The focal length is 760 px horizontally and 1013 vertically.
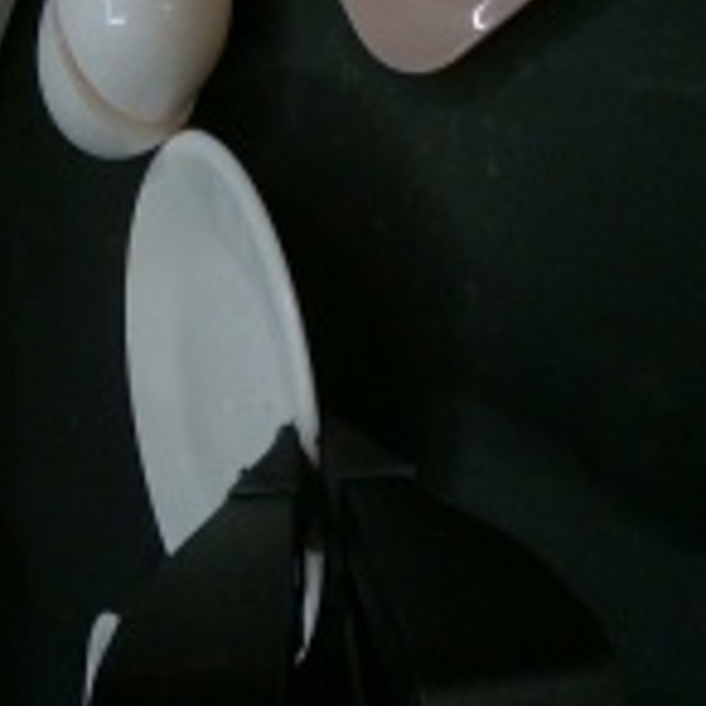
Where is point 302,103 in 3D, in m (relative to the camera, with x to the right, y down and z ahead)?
(-0.013, -0.046, 0.184)

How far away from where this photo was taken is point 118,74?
0.163 m

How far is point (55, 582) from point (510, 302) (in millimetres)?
189

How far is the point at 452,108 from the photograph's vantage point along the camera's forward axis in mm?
165

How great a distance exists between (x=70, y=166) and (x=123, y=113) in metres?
0.069

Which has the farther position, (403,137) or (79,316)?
(79,316)

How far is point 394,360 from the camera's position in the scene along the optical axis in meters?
0.184

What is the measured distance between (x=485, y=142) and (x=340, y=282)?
4.5 cm

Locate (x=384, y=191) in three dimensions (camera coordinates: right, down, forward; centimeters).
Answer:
(0.7, -2.8, 17.7)

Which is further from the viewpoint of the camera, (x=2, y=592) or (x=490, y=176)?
(x=2, y=592)

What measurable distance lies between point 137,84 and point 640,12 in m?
0.103

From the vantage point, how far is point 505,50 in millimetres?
158

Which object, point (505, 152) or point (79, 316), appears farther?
point (79, 316)

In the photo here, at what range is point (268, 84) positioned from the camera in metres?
0.188

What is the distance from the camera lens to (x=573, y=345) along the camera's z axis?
16.2 centimetres

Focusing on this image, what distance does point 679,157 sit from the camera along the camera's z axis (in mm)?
145

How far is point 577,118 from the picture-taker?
153mm

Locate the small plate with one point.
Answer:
[210,311]
